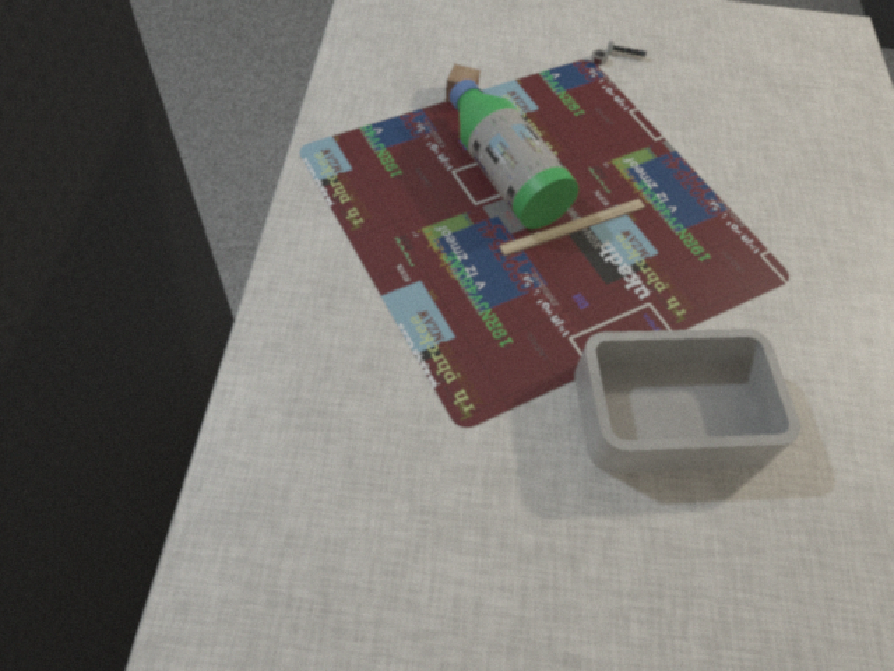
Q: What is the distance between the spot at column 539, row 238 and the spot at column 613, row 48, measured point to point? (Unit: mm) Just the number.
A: 291
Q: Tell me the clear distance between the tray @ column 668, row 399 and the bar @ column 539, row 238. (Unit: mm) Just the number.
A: 123
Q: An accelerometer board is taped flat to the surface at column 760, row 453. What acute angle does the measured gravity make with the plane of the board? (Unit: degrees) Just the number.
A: 0
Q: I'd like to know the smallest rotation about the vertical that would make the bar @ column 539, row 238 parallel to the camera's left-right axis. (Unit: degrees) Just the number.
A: 25
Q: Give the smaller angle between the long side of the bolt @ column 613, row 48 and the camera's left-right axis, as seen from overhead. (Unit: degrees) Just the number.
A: 13
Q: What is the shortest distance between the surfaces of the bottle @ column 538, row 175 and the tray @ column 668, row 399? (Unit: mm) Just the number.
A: 139
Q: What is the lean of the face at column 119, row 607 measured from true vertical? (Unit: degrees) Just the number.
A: 0
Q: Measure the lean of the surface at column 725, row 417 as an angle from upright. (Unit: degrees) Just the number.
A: 90
